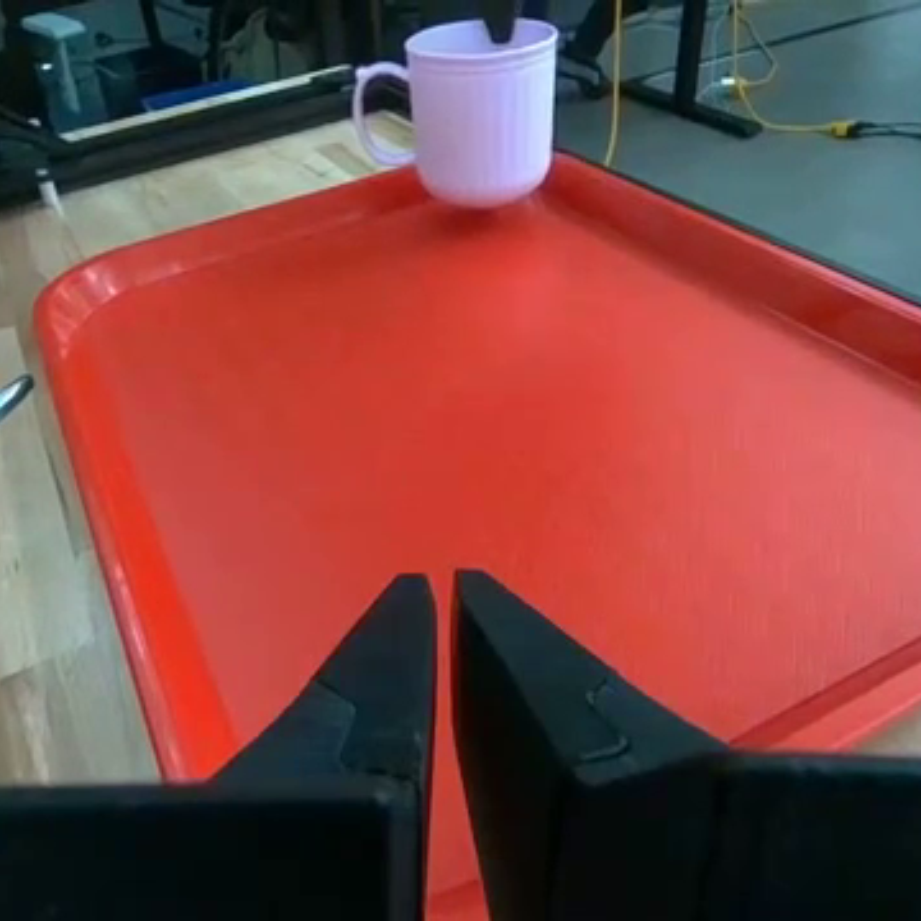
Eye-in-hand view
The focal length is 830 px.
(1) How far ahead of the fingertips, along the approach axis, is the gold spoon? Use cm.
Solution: not found
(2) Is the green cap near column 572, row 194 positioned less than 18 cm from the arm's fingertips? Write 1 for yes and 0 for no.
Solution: not in this picture
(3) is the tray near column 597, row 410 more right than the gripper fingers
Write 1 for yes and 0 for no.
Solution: 1
